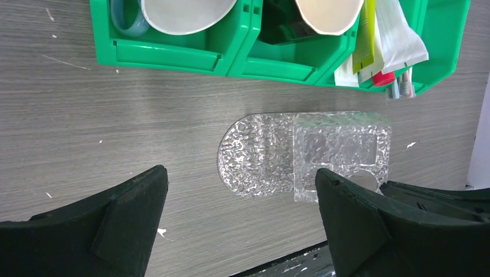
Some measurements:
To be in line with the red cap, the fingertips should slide 182 millimetres right.
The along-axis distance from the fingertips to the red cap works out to 187 millimetres.
